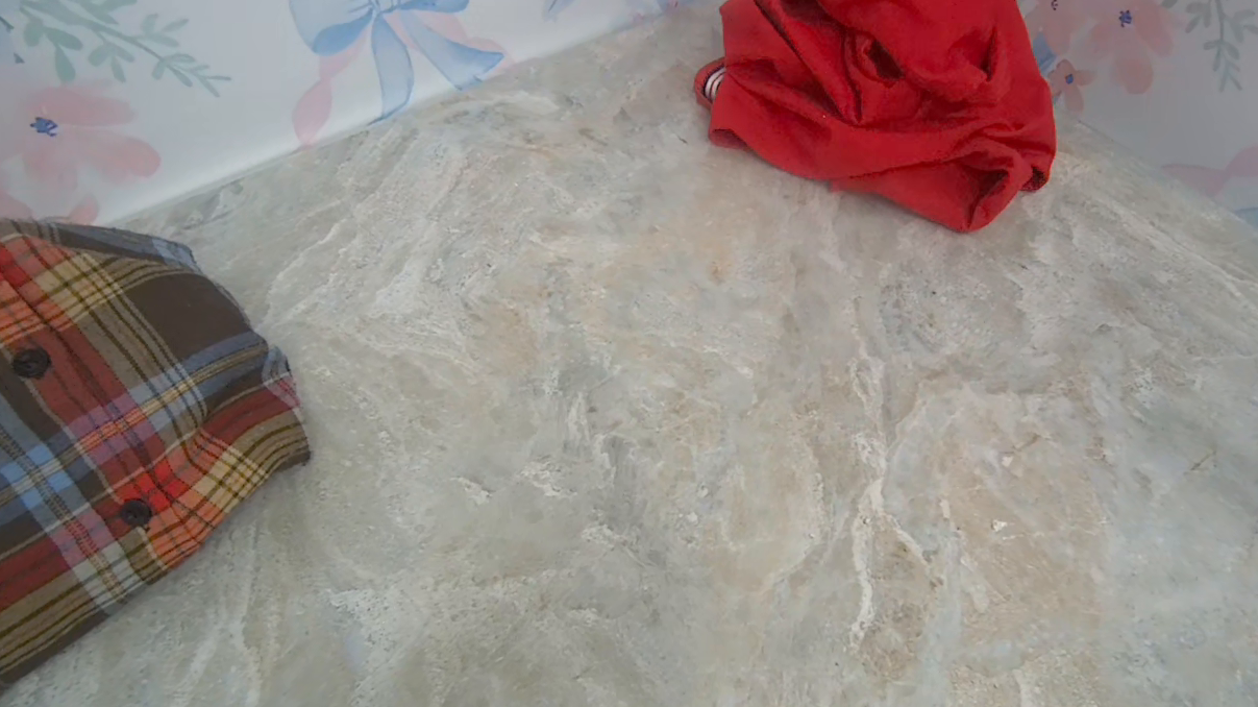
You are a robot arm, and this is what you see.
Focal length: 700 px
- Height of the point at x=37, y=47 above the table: 10.1 centimeters
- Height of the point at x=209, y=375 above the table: 6.5 centimeters
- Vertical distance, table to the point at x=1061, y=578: 0.0 centimeters
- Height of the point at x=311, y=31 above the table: 6.3 centimeters
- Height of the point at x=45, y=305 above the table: 9.5 centimeters
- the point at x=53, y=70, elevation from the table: 8.7 centimeters
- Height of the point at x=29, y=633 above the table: 2.4 centimeters
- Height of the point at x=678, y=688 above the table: 0.0 centimeters
